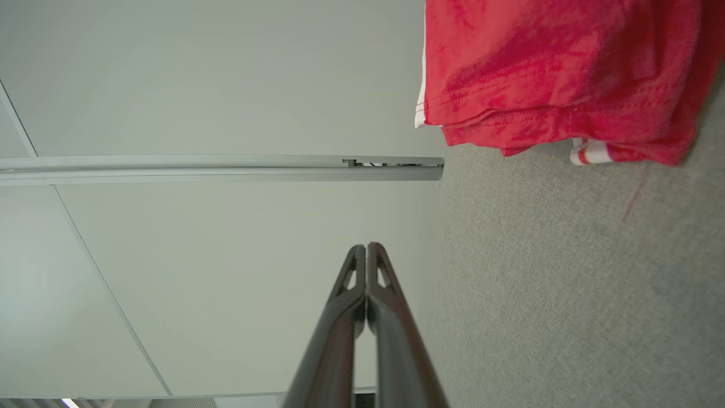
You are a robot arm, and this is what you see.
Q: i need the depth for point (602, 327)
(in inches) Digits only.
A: 5.2
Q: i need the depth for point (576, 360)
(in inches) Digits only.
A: 5.7
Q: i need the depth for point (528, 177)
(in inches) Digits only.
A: 7.6
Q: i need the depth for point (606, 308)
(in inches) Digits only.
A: 5.1
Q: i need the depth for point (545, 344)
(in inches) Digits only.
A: 6.7
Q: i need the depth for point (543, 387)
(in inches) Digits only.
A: 6.7
